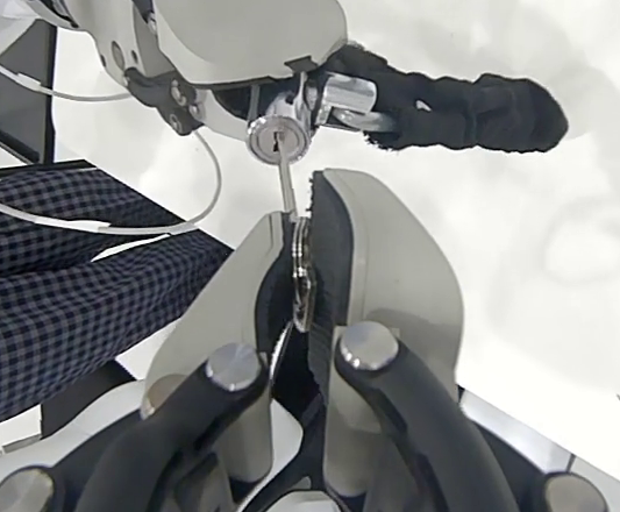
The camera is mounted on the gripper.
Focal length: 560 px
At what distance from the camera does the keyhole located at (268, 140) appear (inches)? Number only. 6.3
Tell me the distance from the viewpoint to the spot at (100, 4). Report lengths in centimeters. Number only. 21.5
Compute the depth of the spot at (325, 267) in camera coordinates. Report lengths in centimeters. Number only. 11.4
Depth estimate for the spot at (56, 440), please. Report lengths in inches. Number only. 18.6
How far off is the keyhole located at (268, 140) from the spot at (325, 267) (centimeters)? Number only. 6.0
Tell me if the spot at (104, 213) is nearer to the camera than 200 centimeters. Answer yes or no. Yes.
